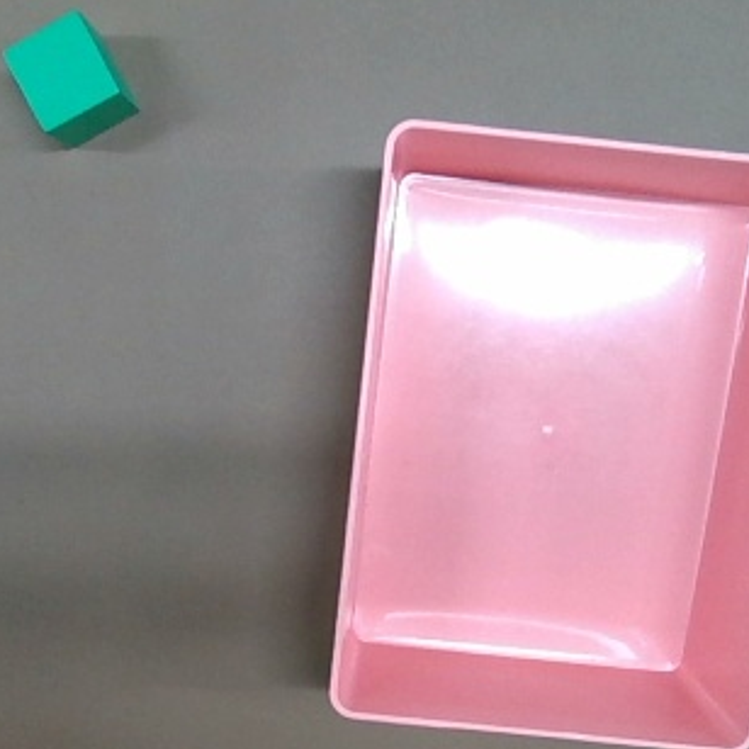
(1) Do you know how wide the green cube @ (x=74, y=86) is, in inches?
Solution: 2 in
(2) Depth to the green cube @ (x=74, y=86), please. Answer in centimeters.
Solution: 52 cm
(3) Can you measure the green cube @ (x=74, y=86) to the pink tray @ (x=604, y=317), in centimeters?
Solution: 34 cm
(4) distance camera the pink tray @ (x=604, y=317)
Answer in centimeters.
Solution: 58 cm
